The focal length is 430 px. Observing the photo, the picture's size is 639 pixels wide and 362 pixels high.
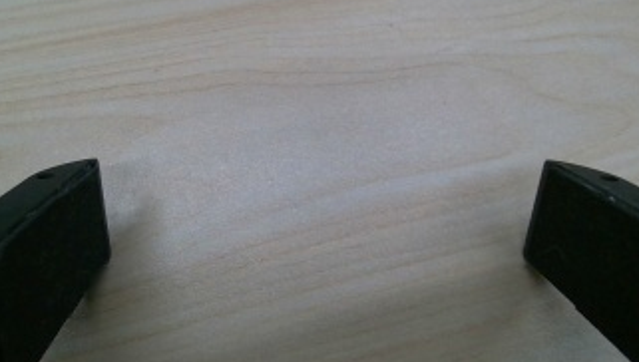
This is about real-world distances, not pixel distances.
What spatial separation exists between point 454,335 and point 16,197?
0.087 m

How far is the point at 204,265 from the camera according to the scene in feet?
0.310

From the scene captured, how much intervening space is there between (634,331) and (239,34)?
0.106 m

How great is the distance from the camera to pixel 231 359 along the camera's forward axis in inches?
3.48

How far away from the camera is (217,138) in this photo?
106 mm

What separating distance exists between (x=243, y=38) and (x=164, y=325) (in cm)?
7.6

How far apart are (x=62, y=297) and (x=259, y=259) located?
40 millimetres

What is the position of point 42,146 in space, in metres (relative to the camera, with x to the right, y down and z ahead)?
(-0.068, -0.009, 0.101)

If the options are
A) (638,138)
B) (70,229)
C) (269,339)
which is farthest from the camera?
(638,138)

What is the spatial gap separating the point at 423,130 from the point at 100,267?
0.082 metres

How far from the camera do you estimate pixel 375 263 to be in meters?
0.098

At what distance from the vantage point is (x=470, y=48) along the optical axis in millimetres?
121

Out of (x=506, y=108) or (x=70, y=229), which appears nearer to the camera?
(x=70, y=229)

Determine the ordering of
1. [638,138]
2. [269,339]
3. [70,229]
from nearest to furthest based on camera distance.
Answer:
[70,229] → [269,339] → [638,138]

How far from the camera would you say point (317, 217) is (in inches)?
3.96

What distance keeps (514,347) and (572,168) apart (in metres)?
0.040

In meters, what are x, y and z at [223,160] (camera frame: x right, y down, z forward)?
(-0.023, -0.005, 0.104)

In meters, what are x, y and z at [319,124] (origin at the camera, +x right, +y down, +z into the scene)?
(0.000, -0.014, 0.109)

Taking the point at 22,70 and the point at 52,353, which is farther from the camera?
the point at 22,70

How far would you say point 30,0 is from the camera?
0.116m

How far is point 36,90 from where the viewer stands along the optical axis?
10.6 centimetres

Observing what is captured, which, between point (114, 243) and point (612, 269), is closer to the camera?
point (612, 269)

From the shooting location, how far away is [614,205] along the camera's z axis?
0.233 ft
